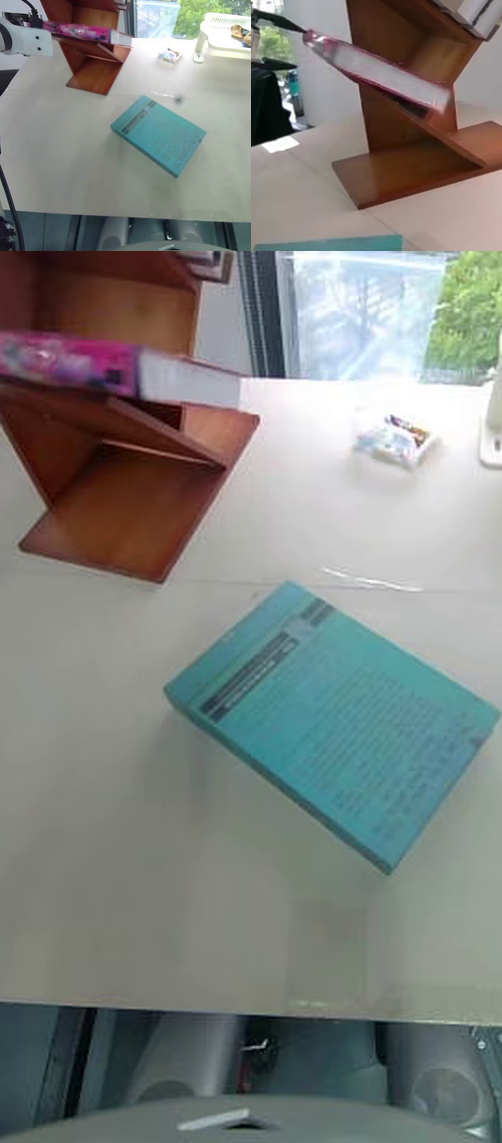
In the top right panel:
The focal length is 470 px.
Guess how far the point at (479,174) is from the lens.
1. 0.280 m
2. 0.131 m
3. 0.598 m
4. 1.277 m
3
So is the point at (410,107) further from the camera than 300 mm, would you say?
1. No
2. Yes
2
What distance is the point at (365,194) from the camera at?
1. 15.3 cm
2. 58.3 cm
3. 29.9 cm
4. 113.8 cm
2
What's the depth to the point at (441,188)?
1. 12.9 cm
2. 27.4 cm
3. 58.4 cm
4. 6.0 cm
3
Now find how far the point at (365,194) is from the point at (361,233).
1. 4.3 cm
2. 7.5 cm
2
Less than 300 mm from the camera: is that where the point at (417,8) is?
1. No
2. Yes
1
